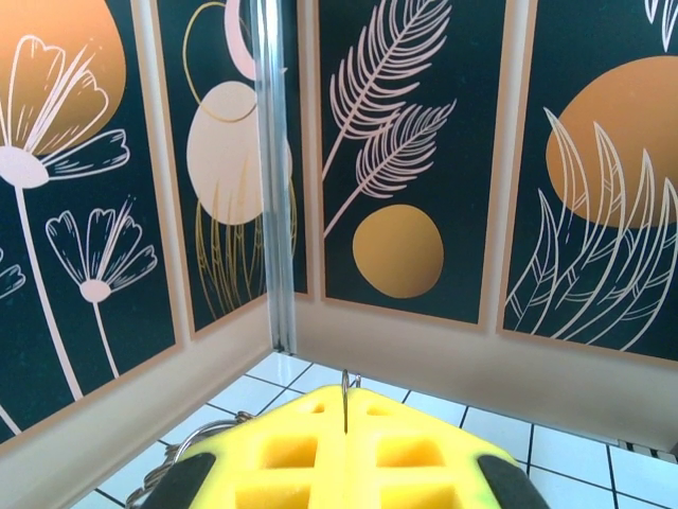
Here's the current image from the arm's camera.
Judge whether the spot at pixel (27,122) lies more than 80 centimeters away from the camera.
no
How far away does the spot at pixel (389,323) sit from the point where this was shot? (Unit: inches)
Around 32.6 inches.
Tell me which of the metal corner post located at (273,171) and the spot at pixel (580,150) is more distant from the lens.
That would be the metal corner post located at (273,171).
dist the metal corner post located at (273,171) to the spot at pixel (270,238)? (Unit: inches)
They're about 5.4 inches apart.
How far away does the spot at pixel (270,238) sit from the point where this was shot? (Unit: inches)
34.2 inches from the camera.
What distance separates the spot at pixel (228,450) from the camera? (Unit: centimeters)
Close to 6.5 centimeters.
